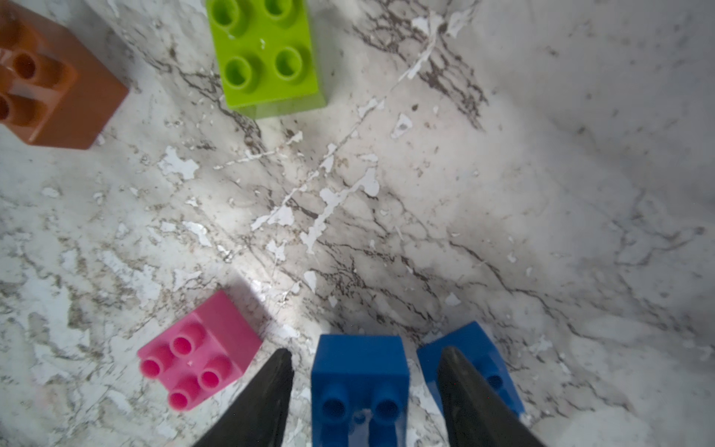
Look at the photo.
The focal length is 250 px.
(1) What distance along the pointing axis separates the jaws from the pink brick located at column 202, row 352 in inches?
Solution: 0.2 in
(2) What distance along the pointing axis separates the jaws from the small blue brick located at column 467, row 339 in inches?
Solution: 0.6 in
(3) Could you tell me how far to the left or right the small blue brick located at column 467, row 339 is from the fingers in inches?
Solution: 1.8 in to the right
(4) Is the pink brick located at column 202, row 352 located at the right of the gripper, in this picture? (yes/no)
Solution: no
